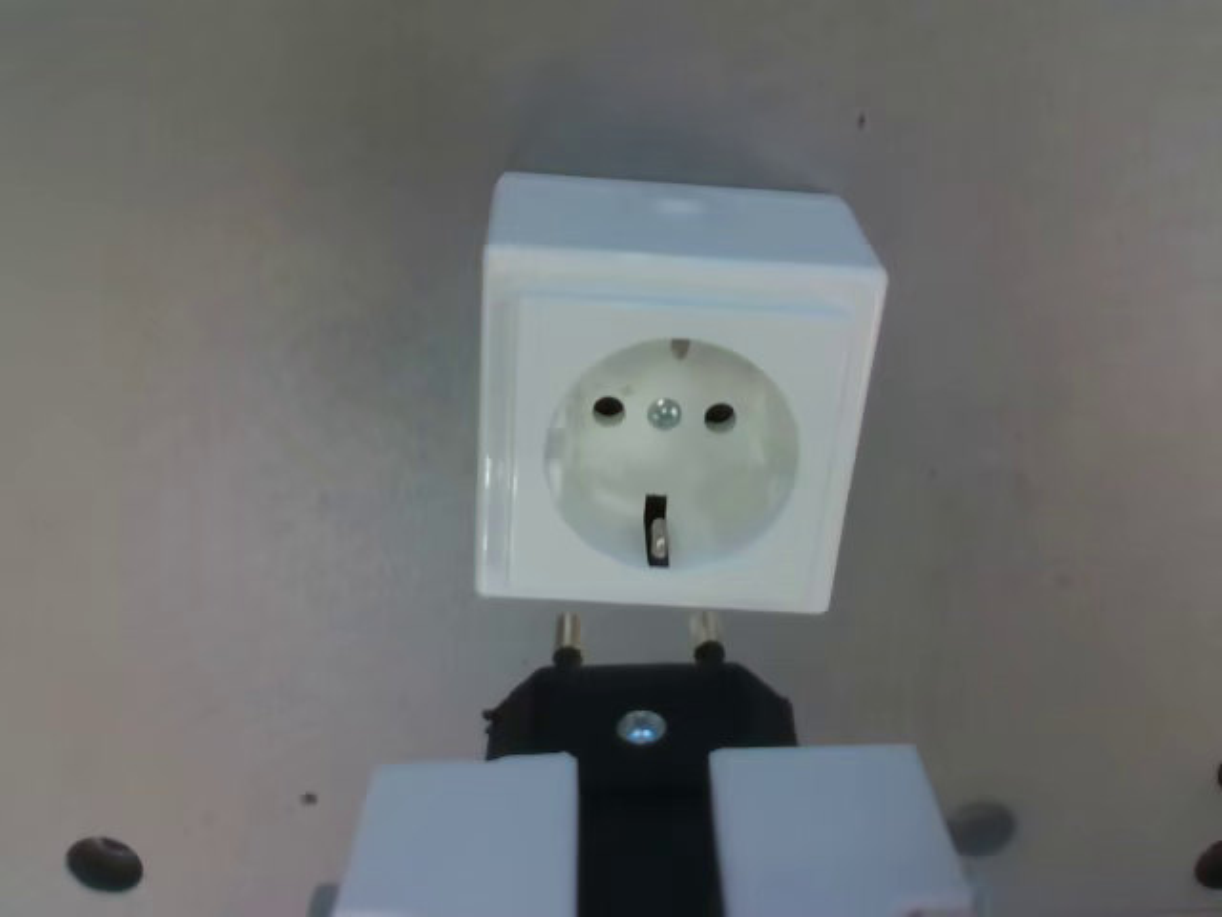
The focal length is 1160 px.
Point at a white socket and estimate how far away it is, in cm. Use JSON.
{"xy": [680, 333], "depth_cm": 16.9}
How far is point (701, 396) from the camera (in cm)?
19.2
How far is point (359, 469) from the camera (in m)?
0.24
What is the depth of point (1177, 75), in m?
0.20
